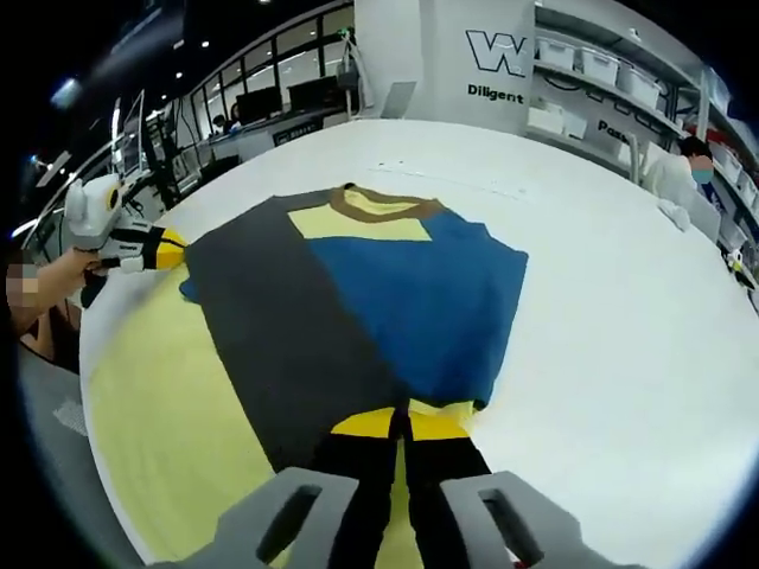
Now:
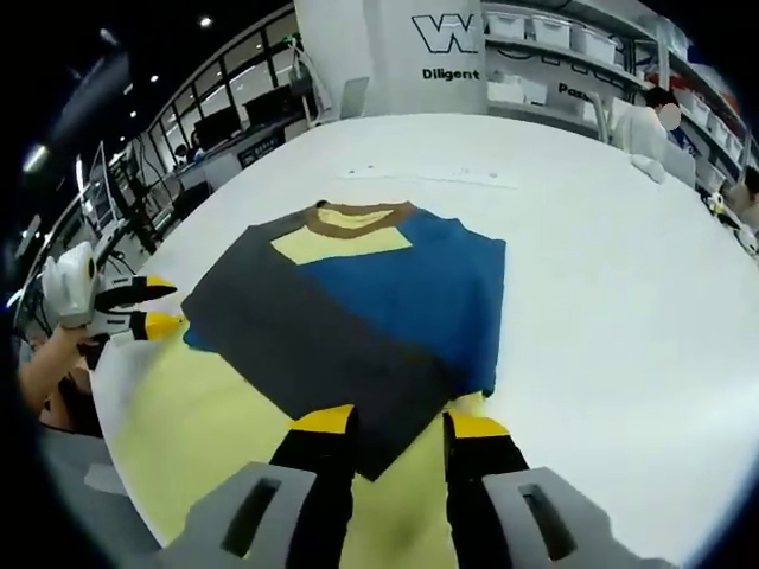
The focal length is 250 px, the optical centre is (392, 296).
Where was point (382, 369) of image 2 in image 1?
[373, 357]
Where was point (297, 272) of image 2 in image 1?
[305, 244]
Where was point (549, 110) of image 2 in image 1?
[585, 145]
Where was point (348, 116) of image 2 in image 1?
[388, 116]
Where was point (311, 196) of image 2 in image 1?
[337, 179]
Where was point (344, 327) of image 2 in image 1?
[342, 307]
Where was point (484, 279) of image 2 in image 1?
[499, 285]
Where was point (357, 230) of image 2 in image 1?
[379, 216]
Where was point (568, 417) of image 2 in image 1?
[565, 447]
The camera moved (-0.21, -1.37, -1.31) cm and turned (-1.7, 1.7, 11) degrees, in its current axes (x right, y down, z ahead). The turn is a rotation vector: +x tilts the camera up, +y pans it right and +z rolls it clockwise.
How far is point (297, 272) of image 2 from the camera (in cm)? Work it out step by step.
In image 1: (305, 244)
Lens distortion: small
Without the rotation = (305, 244) rotated by (1.7, -1.7, -11) degrees = (287, 254)
Parallax in y = 254 − 272 = -18 px
Pixels from centre = 254 − 296 = -42 px
Depth = (focal length × move down − pixels from centre × move ahead) ÷ parallax = (250 × (-1.37) − (-42) × (-1.31)) ÷ (-18) = (-342.5 − 55.02) ÷ (-18) = -397.52 ÷ (-18) = 22.1 cm
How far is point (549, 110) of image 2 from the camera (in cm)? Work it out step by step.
In image 1: (585, 145)
Lens distortion: too large to triangulate
Depth ≈ 114.1 cm
